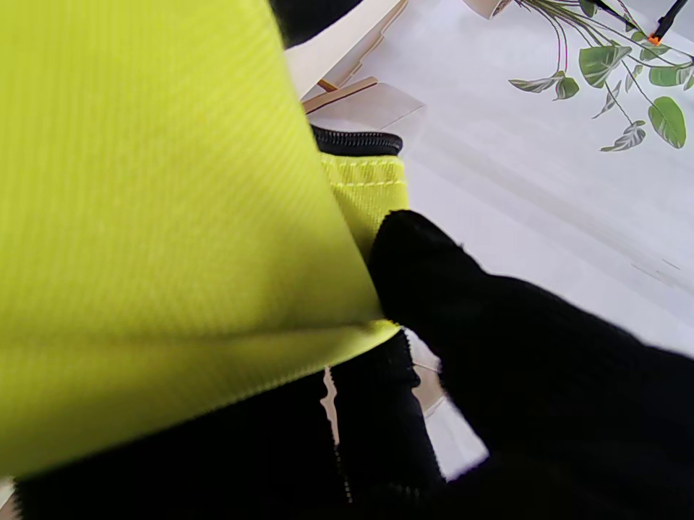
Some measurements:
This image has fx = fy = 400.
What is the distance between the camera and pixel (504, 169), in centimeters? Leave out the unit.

63.7

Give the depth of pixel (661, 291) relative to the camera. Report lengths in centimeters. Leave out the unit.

57.2

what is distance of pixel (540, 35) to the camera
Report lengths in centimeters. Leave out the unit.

79.2

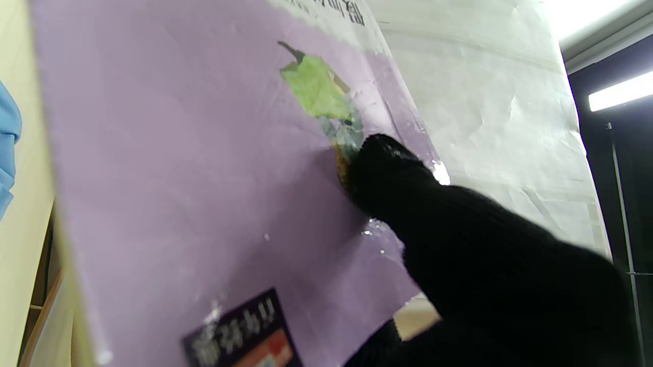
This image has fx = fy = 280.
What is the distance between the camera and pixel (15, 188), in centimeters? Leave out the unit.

31.0

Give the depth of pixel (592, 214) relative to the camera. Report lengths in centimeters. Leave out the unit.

70.7

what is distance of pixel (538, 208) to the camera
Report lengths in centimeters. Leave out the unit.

66.4

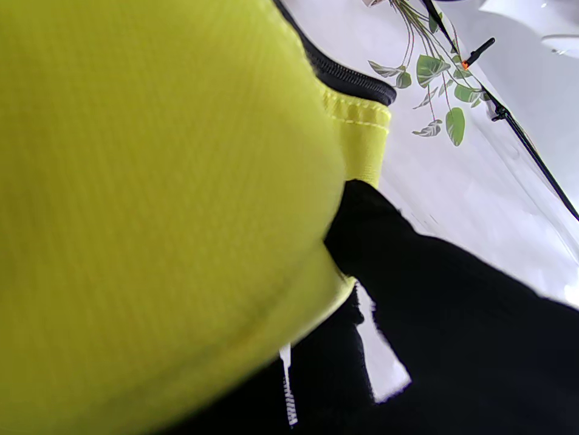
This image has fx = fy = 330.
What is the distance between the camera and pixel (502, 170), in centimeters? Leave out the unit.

90.7

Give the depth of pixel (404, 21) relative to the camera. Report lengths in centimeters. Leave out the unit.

88.4

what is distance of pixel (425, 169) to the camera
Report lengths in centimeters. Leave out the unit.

78.3

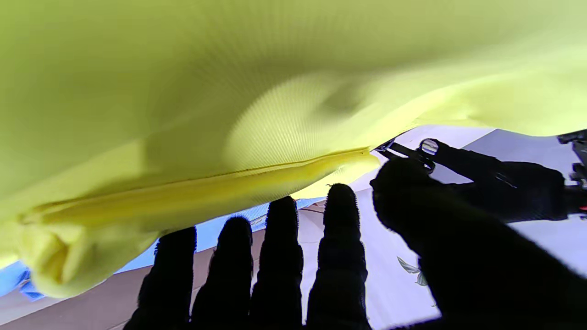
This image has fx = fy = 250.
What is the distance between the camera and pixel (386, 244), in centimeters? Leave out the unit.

82.1

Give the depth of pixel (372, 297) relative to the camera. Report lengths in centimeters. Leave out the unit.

63.4

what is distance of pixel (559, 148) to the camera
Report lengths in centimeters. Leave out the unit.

73.8

